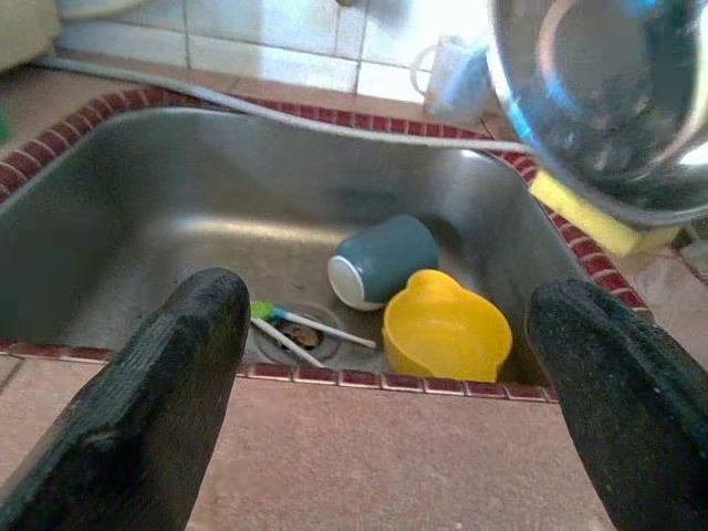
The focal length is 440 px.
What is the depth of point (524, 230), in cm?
41.3
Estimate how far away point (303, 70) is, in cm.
50.9
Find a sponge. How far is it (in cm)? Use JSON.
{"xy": [617, 238], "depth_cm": 32.6}
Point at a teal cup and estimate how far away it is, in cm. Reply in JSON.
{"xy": [372, 264], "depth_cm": 43.1}
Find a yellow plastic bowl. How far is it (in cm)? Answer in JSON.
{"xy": [444, 331], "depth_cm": 40.7}
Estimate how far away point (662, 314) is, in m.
0.278
